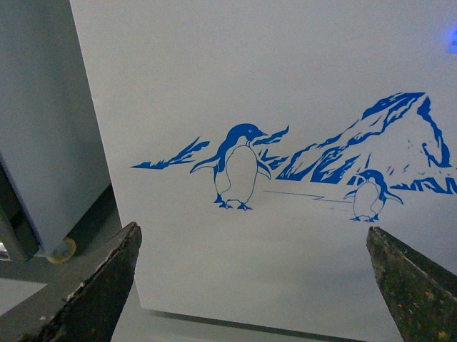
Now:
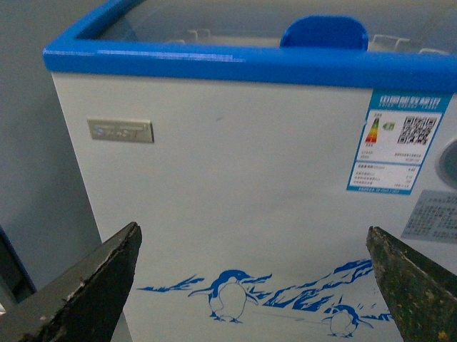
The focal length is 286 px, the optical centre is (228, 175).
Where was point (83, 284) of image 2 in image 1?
on the gripper
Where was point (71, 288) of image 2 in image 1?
on the gripper
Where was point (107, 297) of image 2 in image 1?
on the gripper
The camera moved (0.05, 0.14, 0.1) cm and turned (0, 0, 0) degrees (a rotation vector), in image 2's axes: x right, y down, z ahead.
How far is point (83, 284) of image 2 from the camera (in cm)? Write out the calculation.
In image 1: it moves with the camera, so can't triangulate
Depth ~ 6.8 cm
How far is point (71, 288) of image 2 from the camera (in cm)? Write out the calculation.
In image 1: it moves with the camera, so can't triangulate
Depth ~ 6.7 cm
